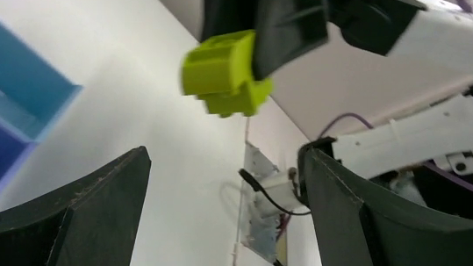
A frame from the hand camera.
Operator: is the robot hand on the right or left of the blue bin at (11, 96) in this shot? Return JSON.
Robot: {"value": "right"}
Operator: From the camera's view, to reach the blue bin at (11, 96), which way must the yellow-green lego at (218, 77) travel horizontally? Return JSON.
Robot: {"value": "left"}
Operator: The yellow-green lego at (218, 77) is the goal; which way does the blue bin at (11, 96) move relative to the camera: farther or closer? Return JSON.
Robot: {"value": "closer"}
